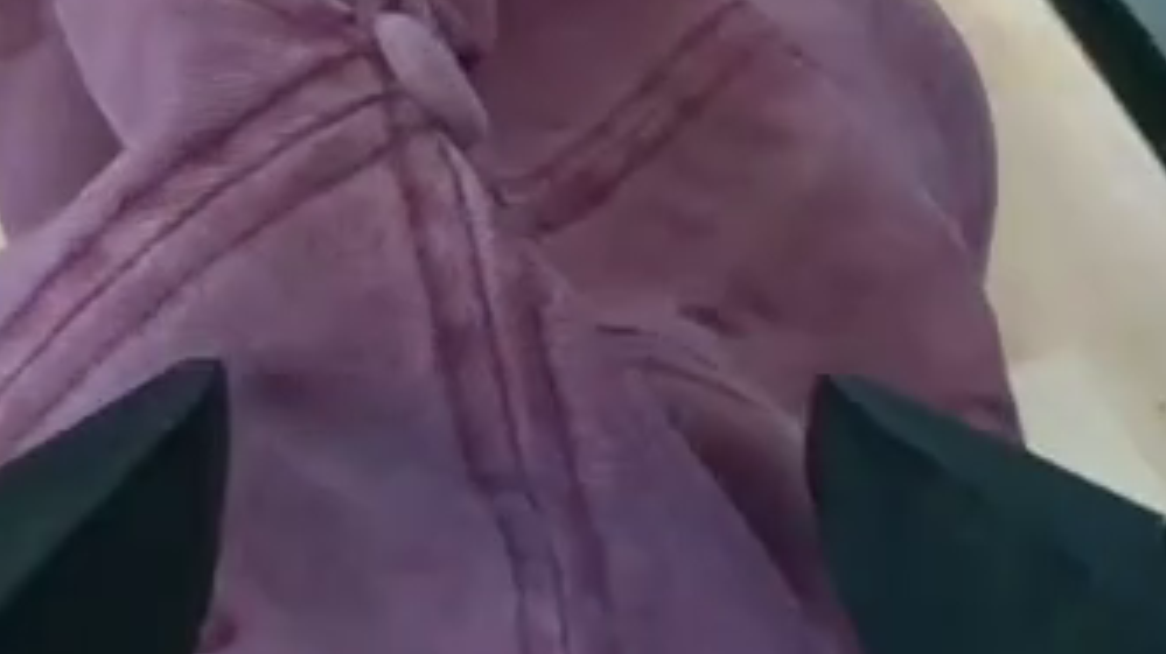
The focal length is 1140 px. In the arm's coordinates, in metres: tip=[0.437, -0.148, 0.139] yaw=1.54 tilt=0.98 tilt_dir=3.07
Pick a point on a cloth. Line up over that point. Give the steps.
Cloth: pixel (533, 645)
Going straight down, the gripper lands at: (529, 498)
Error right in the image ≈ 0.001 m
Error up in the image ≈ -0.013 m
Image right, in the arm's axes = (cos(yaw), sin(yaw)) = (cos(1.54), sin(1.54)) = (0.031, 1.000)
Image up, in the arm's axes = (-sin(yaw), cos(yaw)) = (-1.000, 0.031)
Move = error right × image right + error up × image up = 0.001 × (0.031, 1.000) + (-0.013) × (-1.000, 0.031) = (0.013, 0.001) m
Target = tip + move = (0.437, -0.148) + (0.013, 0.001) = (0.450, -0.147) m
Distance to move = √(0.013² + 0.001²) = 0.013 m
Already lined up (within 0.02 m)? 0.013 < 0.02, so yes
